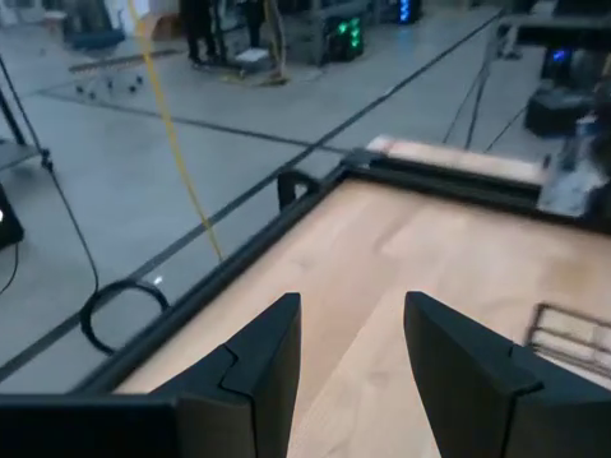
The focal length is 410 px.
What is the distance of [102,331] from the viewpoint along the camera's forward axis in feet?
4.744

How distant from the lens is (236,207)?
218.0cm

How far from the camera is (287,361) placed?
0.268 feet

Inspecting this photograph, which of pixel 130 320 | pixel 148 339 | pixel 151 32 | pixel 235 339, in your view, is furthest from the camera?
pixel 151 32

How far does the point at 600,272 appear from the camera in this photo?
439mm

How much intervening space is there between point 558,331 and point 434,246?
0.523 feet

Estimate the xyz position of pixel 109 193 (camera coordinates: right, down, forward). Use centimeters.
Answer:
(-115.3, -20.9, 243.3)

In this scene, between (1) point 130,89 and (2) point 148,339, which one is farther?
(1) point 130,89

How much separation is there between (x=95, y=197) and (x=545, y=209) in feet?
7.977

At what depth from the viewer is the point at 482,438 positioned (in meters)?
0.066

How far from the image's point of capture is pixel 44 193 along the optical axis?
8.160ft

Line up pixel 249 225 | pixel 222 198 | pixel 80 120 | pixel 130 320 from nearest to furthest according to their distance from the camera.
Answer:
pixel 130 320
pixel 249 225
pixel 222 198
pixel 80 120

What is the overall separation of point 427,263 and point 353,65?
13.825 ft

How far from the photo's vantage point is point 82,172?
2689mm

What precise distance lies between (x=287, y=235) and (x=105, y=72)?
496.0 centimetres

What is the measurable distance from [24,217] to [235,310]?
7.700 ft

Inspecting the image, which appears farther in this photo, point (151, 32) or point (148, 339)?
point (151, 32)

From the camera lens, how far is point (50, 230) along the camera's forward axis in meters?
2.144

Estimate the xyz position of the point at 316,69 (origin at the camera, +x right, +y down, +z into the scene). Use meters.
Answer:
(0.120, -1.644, 4.262)

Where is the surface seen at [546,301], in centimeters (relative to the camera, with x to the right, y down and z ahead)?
(24.4, 7.4, 41.0)

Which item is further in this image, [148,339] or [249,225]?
[249,225]

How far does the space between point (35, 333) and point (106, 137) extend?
79.92 inches

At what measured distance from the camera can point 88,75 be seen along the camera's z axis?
459.7 cm
